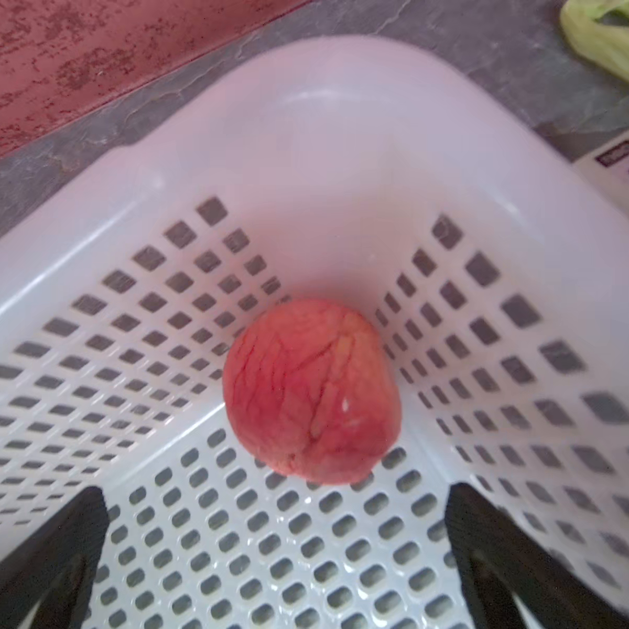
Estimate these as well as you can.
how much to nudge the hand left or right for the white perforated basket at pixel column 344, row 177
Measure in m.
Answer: right: 0.018 metres
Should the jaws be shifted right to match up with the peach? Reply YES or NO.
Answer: YES
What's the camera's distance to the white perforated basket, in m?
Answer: 0.087 metres
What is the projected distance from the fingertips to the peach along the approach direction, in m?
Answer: 0.019 metres
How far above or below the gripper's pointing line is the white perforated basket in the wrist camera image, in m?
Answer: up: 0.076 metres
